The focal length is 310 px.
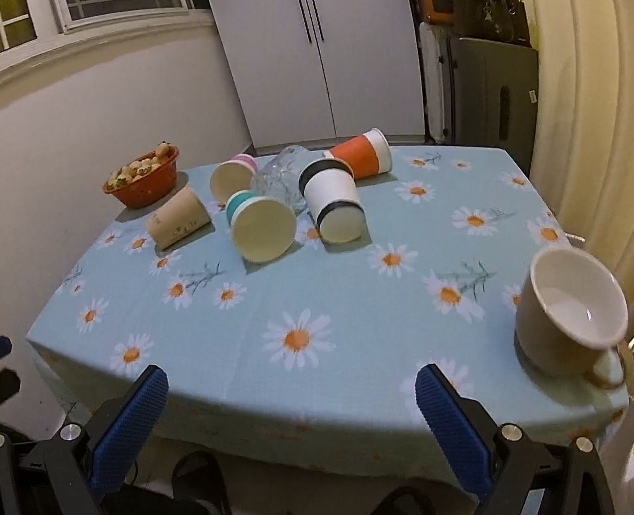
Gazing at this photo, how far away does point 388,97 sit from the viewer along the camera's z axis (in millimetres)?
1446

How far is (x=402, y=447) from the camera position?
211 millimetres

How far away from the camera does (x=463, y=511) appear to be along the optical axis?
0.378 metres

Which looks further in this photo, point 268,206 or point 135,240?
point 135,240

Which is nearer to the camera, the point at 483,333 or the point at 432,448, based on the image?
the point at 432,448

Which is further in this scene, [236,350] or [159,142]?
[159,142]

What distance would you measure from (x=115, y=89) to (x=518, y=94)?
143.6cm

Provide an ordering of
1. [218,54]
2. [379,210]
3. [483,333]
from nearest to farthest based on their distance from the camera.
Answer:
1. [483,333]
2. [379,210]
3. [218,54]

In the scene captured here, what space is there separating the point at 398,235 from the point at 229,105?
154.1 cm

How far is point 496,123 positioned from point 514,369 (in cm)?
110.8

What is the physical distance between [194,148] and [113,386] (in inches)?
48.17

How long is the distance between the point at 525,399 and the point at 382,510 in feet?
1.345

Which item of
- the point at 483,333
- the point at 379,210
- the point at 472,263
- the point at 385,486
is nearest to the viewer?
the point at 483,333

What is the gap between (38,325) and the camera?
1.123 feet

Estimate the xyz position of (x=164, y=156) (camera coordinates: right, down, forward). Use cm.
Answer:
(-33.3, -23.3, 60.0)

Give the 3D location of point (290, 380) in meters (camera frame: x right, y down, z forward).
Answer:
(-0.020, 0.099, 0.233)

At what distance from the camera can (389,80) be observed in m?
1.382

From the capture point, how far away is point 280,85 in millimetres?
1491

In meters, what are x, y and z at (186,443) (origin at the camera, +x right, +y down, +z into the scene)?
(-0.307, 0.443, 0.584)

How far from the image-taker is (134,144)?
0.898m

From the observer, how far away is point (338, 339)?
0.256 m

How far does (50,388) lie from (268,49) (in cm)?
169.3

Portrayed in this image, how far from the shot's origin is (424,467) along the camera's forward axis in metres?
0.252
